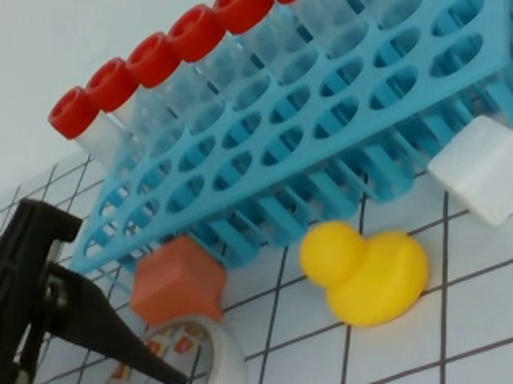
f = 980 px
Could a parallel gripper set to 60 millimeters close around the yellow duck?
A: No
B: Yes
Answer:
B
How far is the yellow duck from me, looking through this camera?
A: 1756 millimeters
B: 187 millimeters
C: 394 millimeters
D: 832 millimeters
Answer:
C
